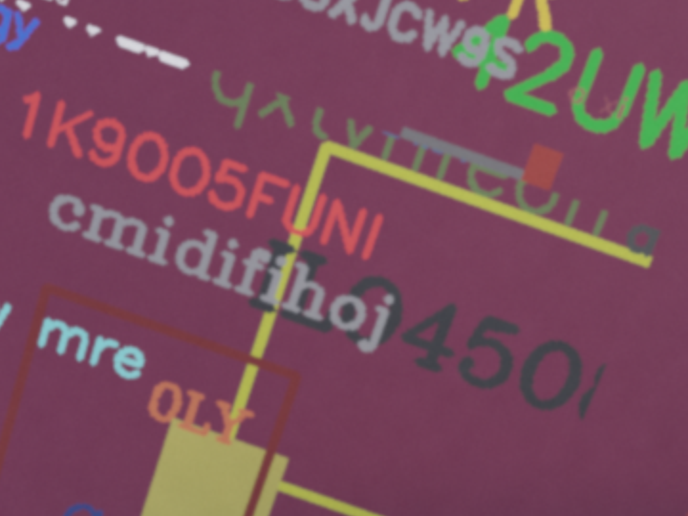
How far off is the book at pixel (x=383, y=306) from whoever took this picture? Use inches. It's roughly 6.9in from the lens.
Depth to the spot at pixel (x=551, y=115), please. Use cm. The spot at pixel (x=551, y=115) sits about 16.5cm away.
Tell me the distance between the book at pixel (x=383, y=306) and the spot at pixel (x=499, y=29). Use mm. approx 47mm
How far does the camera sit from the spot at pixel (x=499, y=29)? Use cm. It's about 16.3cm away.
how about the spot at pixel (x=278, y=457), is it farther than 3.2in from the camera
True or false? true
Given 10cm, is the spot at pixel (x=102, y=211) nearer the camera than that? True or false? false
